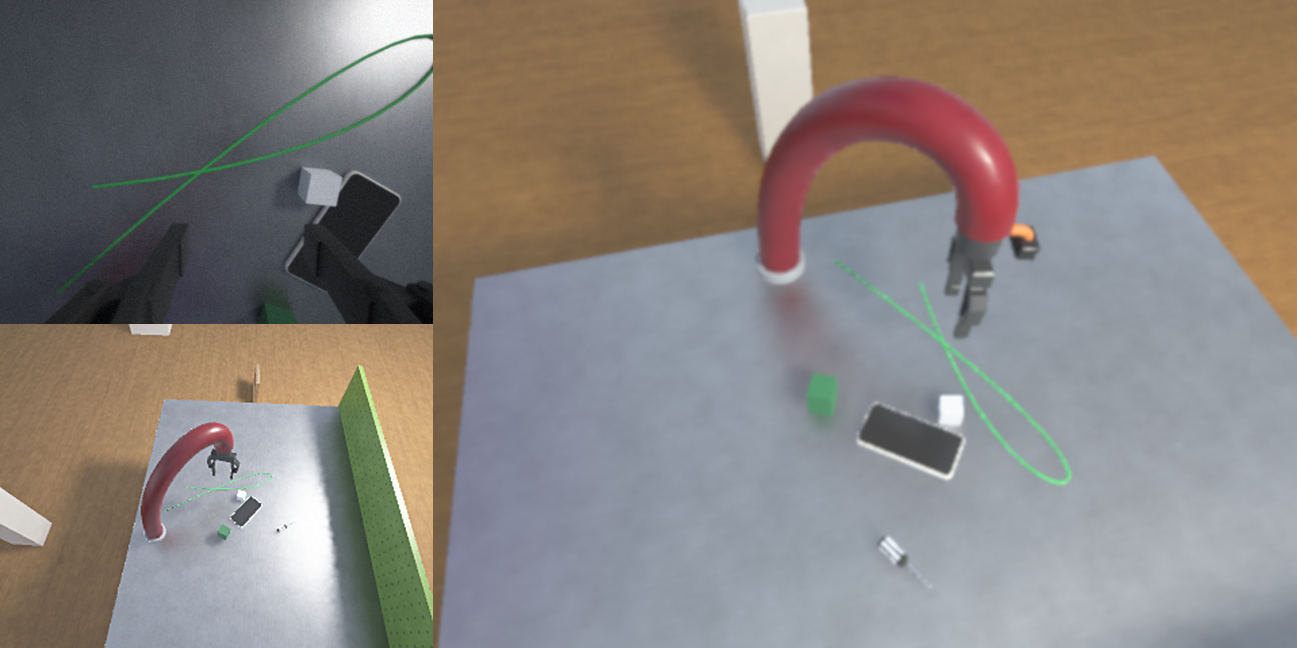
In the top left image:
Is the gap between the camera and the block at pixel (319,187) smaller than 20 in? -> yes
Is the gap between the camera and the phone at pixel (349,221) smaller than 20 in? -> yes
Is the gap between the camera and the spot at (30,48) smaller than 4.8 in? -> no
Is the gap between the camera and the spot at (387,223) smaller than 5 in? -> no
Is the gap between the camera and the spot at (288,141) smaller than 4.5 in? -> no
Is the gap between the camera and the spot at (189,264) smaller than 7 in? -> no
